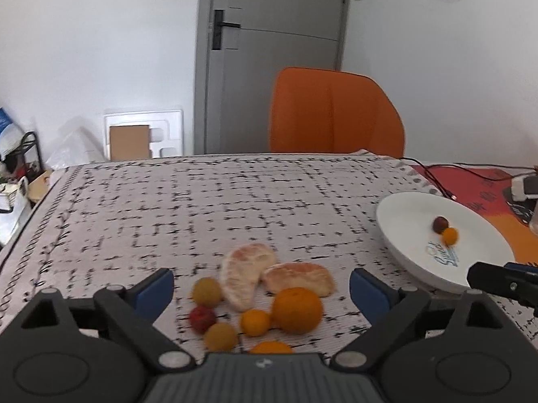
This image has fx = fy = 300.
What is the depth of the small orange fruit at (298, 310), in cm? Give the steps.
Real size ≈ 4.1 cm
Endpoints: (272, 305), (322, 315)
Size in pixels = √((322 − 272)² + (315 − 305)²) = 51 px
Distance from the camera = focal length × real size ÷ size in pixels = 300 × 4.1 ÷ 51 = 24.1 cm
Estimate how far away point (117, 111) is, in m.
1.542
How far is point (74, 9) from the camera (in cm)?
117.1
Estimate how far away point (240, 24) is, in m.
1.469
